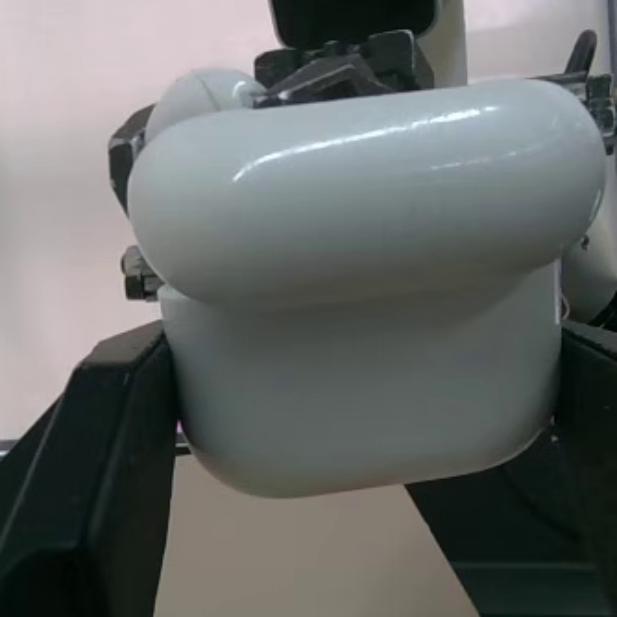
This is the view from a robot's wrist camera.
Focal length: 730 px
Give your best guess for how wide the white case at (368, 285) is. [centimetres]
Approximately 4.7 centimetres.
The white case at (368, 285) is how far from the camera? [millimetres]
Approximately 80 millimetres.
